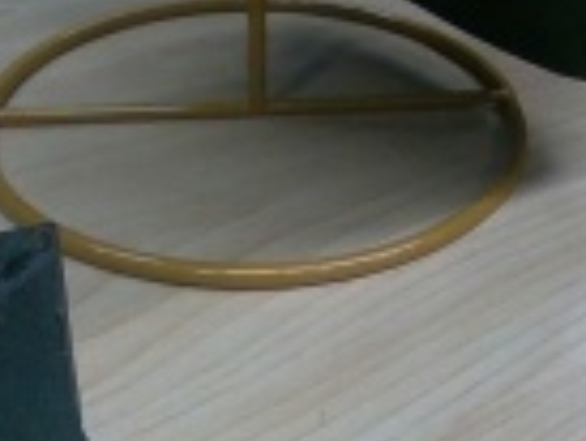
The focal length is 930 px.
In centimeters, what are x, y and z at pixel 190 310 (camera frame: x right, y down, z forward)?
(-2.3, 2.0, 21.6)

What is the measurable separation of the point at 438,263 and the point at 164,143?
9.0 cm

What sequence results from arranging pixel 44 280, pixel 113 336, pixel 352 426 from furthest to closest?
pixel 113 336 → pixel 352 426 → pixel 44 280

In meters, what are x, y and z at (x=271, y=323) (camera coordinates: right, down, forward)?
(-0.004, 0.023, 0.212)

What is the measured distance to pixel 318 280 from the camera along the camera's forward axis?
22.2cm

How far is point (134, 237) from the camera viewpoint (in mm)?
236

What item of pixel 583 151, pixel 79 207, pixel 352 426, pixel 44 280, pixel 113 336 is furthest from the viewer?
pixel 583 151

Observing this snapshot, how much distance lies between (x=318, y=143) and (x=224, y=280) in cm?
6.7

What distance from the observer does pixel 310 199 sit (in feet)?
0.82

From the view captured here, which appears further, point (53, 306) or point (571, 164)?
point (571, 164)

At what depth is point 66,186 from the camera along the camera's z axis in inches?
10.04

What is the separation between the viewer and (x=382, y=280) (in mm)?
223

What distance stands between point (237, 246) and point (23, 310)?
0.499 feet

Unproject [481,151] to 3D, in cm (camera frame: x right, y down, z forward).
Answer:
(5.5, -2.0, 26.7)

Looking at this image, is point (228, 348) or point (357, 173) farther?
point (357, 173)

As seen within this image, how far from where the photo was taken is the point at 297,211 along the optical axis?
24.5 cm

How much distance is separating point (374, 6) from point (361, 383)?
0.635 feet

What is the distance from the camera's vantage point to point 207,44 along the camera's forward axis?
323 millimetres

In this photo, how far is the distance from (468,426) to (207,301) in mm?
68

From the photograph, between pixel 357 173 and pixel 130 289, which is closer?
pixel 130 289

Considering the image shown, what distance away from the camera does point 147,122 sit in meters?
0.28

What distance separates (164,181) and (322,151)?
0.148 feet

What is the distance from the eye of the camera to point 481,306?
215mm
